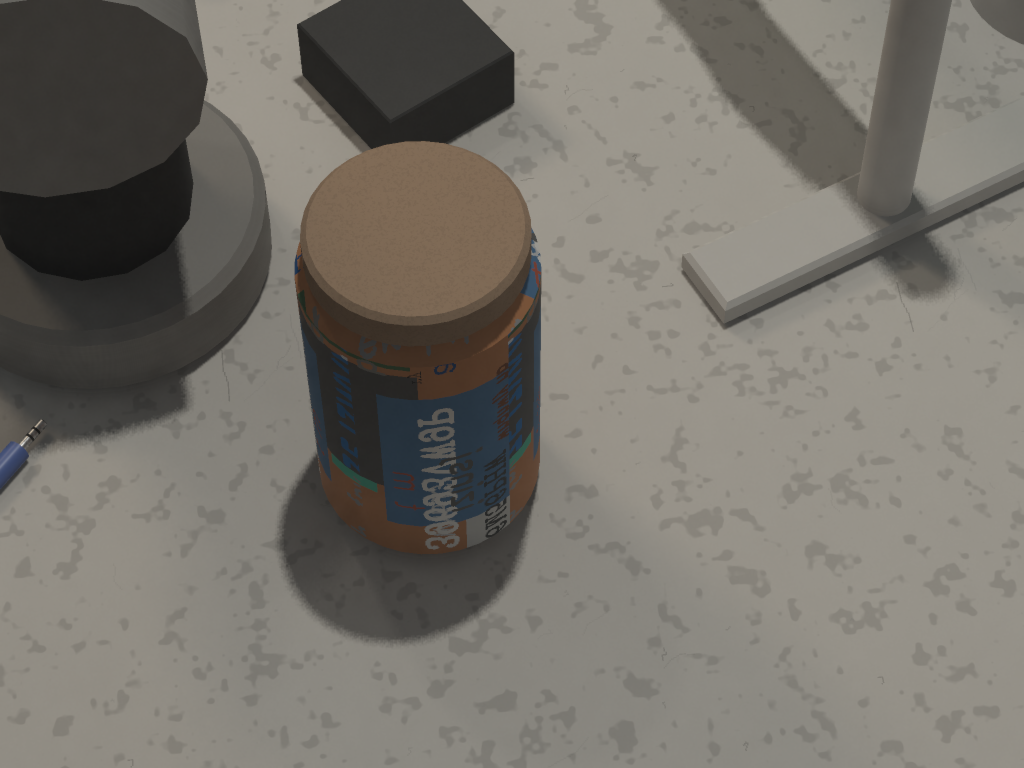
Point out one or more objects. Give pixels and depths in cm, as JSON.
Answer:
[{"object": "plug", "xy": [17, 453], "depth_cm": 88.9}, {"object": "jar", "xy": [422, 344], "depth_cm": 76.8}]

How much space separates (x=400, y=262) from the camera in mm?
770

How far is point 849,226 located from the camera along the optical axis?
3.080 feet

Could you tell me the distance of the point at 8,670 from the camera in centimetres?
85.0

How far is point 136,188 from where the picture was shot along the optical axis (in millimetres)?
869

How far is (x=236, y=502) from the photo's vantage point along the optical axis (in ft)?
2.91

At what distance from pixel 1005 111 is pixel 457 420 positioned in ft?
0.96

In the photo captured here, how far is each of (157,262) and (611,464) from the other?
0.586 ft

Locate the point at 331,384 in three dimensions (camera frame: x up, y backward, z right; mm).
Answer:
(0, -801, -58)

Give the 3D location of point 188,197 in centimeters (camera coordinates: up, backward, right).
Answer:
(6.8, -91.0, -11.8)

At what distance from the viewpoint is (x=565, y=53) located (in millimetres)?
1003

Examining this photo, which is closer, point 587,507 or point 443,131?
point 587,507

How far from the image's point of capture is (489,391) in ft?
2.61

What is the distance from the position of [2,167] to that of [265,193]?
0.14 meters

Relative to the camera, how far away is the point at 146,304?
89.2cm

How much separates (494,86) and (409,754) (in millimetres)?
277

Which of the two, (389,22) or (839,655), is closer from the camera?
(839,655)

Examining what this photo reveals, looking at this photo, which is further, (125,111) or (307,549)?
(307,549)
